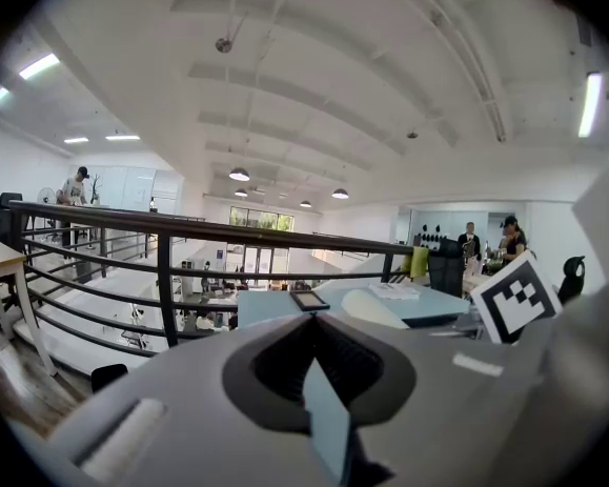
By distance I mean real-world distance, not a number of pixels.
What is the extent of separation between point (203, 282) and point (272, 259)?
2931 millimetres

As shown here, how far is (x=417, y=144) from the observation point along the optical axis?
9.620 feet

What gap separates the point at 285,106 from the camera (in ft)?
8.678

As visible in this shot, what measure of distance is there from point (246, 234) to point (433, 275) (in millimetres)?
1592

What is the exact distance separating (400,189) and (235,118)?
181.78 inches

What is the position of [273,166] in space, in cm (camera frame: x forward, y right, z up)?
(502.3, -106.2, 264.0)

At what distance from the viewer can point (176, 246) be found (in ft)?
11.379

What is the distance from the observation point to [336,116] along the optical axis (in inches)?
104.32

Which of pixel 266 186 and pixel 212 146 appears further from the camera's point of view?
pixel 266 186

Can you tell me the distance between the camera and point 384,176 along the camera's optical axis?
166.40 inches

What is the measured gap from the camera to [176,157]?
270.2cm

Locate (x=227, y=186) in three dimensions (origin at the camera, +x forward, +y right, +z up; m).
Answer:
(5.448, -2.933, 2.139)

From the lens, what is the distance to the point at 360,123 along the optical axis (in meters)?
2.825

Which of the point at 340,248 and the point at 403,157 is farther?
the point at 403,157

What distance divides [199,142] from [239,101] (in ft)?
6.405

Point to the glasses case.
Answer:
(372, 309)

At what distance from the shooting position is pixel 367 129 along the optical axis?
2948 millimetres

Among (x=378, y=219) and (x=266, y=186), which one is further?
(x=266, y=186)
